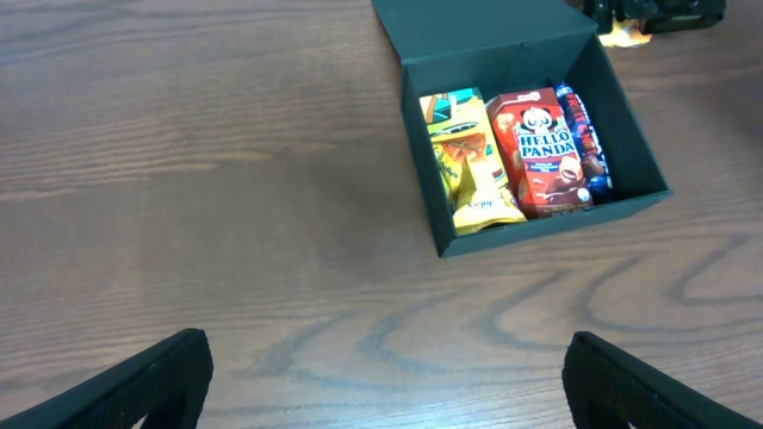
> How far is the Hello Panda box located at (537,144) beyond where the jaws currently end, along the gripper axis?
Options: 207 millimetres | 296 millimetres
296 millimetres
> Estimate how much forward motion is left before the fingertips come level with the lid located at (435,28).
Options: 540 millimetres | 383 millimetres
383 millimetres
> Please say if the lid is on the left or right of the tool.
Options: right | left
right
> Left or right of the gripper: the Hello Panda box located at (537,144)?
Options: right | left
right
